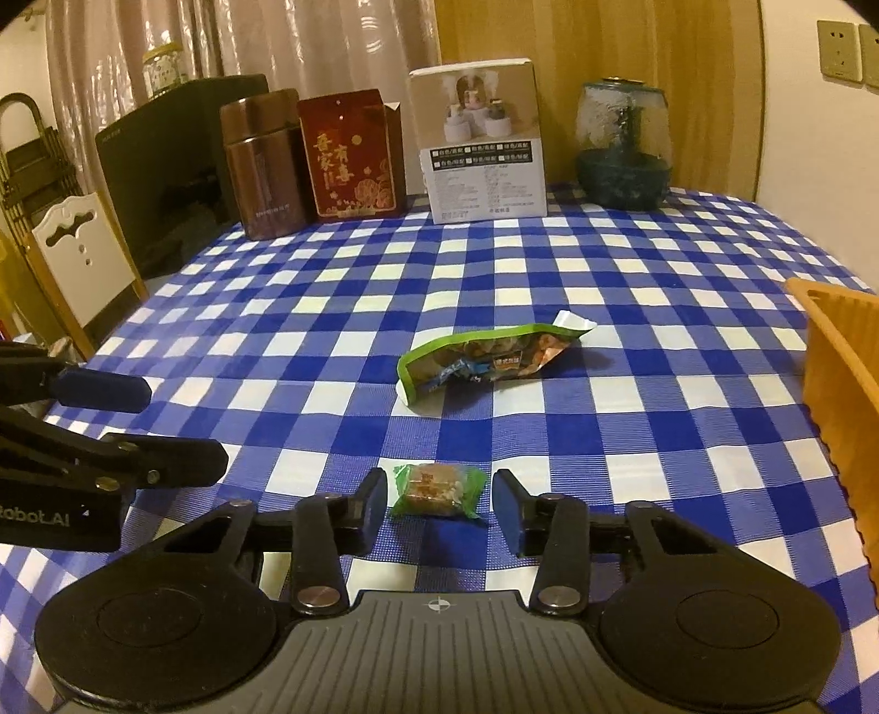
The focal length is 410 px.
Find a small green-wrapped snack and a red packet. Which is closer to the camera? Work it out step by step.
Small green-wrapped snack: at (432, 489), depth ≈ 16.5 cm
Red packet: at (352, 135), depth ≈ 41.2 cm
Comparison: 16.5 < 41.2
Closer to the camera: small green-wrapped snack
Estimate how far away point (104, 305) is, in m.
1.010
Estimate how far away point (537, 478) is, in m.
0.176
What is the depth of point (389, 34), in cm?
95.6
